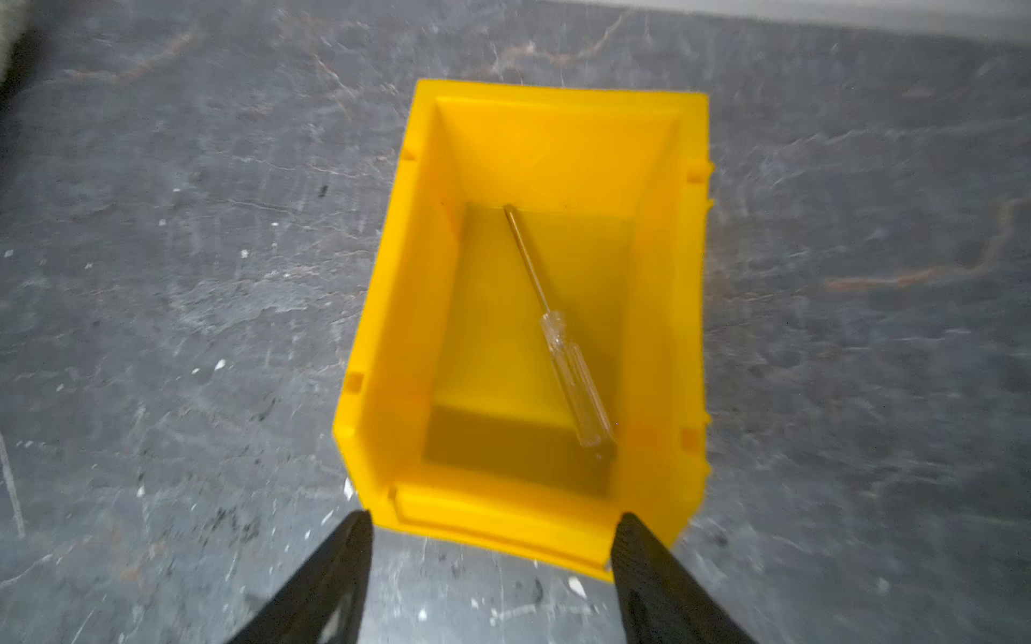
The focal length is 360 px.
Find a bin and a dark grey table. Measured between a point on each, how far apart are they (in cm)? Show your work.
Bin: pixel (664, 280), depth ~ 13.3 cm
Dark grey table: pixel (167, 280), depth ~ 24.3 cm
Offset in the image plane ~ 28.6 cm
Depth offset = 24.3 - 13.3 = 11.0 cm
Total distance = sqrt(offset in the image plane**2 + depth offset**2) = sqrt(28.6**2 + 11.0**2) = 30.6 cm
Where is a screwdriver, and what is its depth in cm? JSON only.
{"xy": [557, 328], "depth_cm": 20.1}
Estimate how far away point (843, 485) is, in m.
0.174
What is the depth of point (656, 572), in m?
0.070
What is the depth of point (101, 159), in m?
0.275
